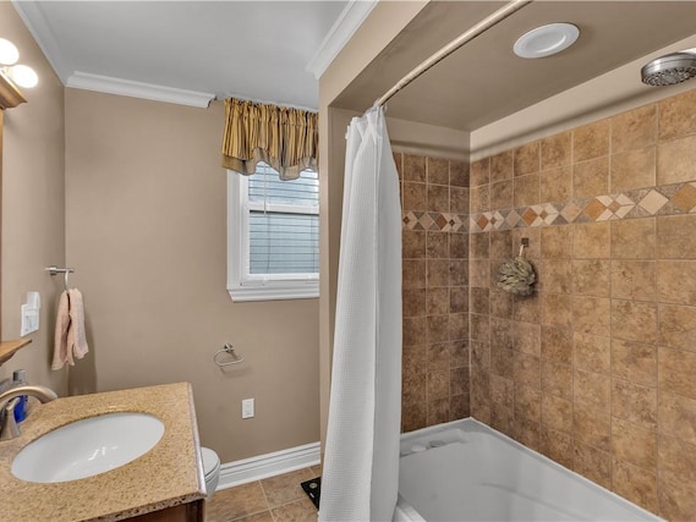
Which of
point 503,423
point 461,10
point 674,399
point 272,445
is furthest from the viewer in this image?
point 272,445

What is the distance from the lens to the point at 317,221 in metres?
2.51

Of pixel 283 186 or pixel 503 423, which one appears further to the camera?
pixel 283 186

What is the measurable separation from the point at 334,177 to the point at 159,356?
1.42 m

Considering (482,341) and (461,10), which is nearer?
(461,10)

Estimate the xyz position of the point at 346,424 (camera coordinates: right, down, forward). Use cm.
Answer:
(0, 63, 142)

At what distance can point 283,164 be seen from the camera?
2292mm

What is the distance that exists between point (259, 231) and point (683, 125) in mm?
2070

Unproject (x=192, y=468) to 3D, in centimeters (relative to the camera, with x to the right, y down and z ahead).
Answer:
(-42, 56, 100)

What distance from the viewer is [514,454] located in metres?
1.86

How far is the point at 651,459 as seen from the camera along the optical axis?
4.49ft

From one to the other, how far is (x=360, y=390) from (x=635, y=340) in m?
1.09

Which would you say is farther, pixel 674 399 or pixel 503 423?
pixel 503 423

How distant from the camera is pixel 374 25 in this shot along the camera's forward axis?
4.37 ft

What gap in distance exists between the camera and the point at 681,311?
4.20 feet

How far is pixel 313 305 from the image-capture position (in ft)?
8.10

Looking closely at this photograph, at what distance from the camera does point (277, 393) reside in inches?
94.0

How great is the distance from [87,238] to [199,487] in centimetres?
162

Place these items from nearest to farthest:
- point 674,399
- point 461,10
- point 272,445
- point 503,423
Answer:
point 461,10
point 674,399
point 503,423
point 272,445

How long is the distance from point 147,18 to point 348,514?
83.8 inches

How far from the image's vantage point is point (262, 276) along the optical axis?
7.71 feet

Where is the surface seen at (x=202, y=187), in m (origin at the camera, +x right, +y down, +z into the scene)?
(-0.87, -0.44, 2.21)

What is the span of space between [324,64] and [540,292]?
1.51 metres
